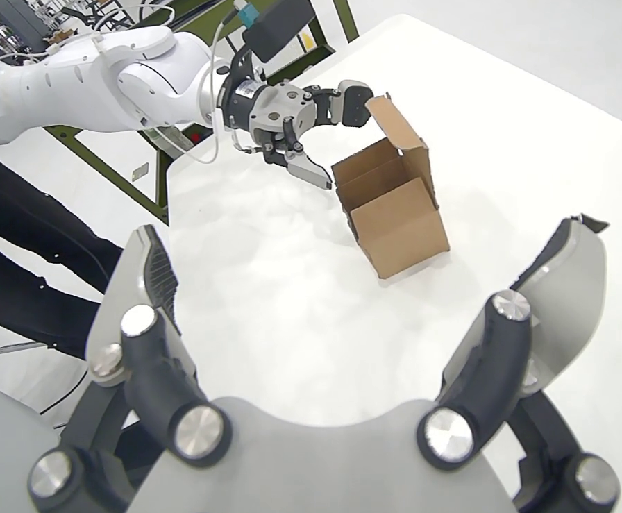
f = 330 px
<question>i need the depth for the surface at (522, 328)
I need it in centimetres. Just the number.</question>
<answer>7.5</answer>
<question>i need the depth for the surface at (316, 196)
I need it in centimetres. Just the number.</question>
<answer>47.2</answer>
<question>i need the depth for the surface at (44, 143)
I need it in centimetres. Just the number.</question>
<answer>309.0</answer>
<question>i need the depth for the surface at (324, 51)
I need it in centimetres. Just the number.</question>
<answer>93.7</answer>
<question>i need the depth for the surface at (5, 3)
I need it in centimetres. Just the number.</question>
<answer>381.2</answer>
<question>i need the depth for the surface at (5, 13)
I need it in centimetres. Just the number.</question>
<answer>382.5</answer>
